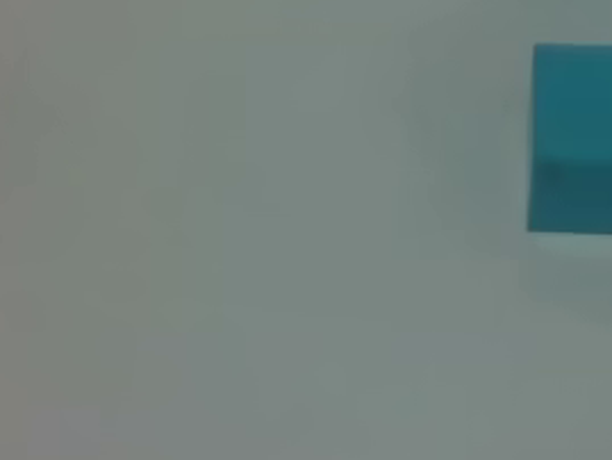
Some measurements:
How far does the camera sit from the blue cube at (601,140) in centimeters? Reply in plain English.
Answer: The z-distance from the camera to the blue cube at (601,140) is 37 cm.
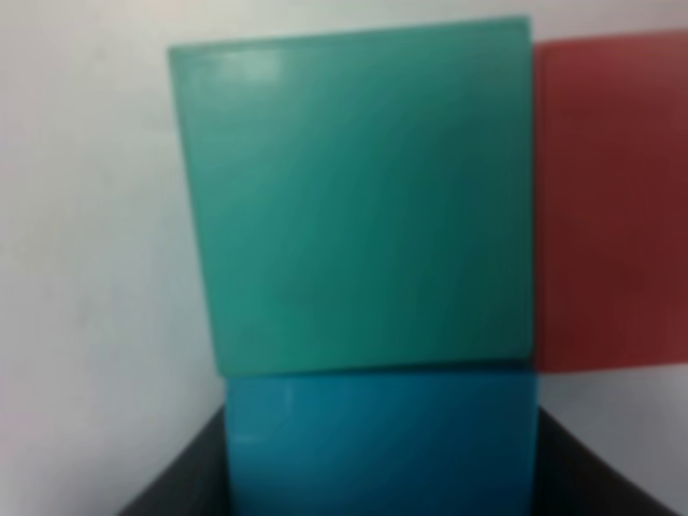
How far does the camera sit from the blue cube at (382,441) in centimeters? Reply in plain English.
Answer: The z-distance from the camera to the blue cube at (382,441) is 9 cm.
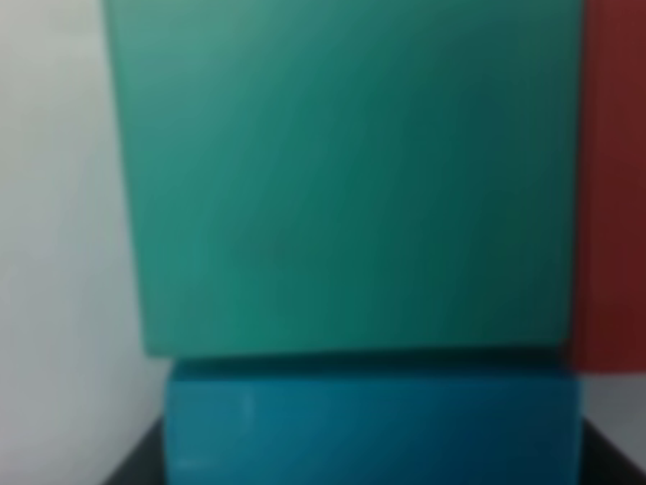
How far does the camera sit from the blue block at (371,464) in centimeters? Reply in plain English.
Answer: The z-distance from the camera to the blue block at (371,464) is 9 cm.
